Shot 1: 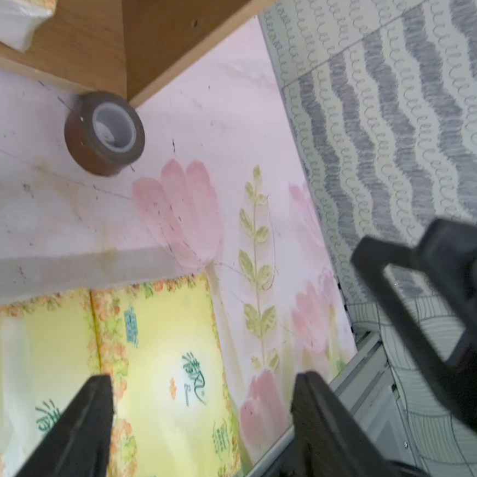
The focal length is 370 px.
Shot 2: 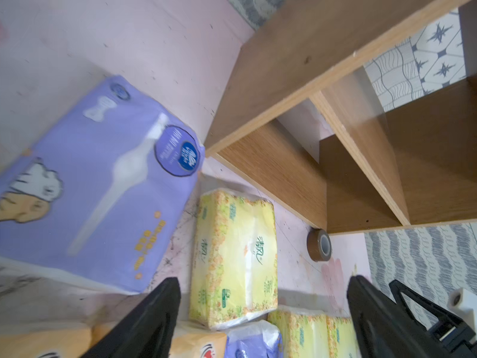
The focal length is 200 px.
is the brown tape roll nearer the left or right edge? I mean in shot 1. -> left
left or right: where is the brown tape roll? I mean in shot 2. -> right
